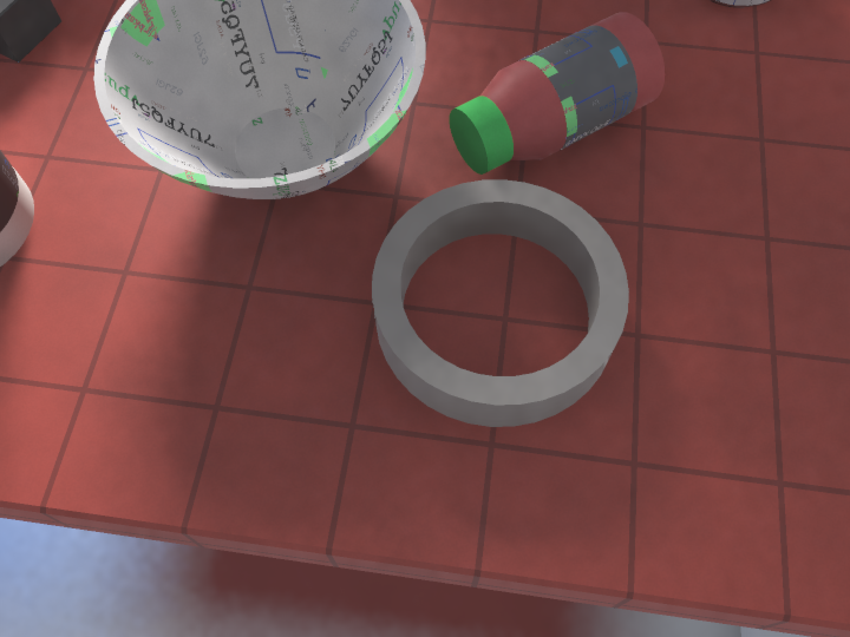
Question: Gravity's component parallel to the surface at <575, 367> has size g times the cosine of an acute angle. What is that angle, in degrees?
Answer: 90

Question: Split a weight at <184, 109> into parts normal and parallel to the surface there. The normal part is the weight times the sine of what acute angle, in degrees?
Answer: 36

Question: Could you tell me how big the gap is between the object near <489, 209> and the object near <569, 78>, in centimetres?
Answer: 0.9

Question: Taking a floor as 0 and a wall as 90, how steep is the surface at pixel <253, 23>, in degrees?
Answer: 56

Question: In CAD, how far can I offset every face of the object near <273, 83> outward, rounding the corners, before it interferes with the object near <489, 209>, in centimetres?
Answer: 2.6

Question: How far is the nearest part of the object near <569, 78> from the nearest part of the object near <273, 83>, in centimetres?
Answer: 2.3

